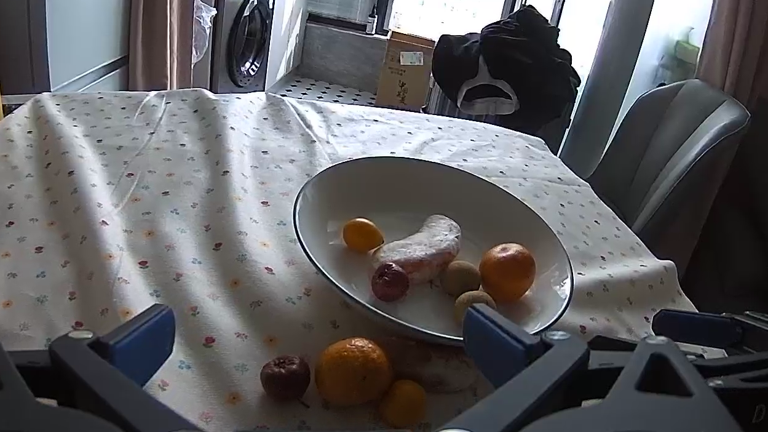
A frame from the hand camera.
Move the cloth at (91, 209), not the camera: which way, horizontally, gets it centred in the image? right
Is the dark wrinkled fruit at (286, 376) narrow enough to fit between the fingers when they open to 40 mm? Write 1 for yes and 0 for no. 1
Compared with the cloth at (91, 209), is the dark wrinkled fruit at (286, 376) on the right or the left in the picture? right
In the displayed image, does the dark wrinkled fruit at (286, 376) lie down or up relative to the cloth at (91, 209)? down
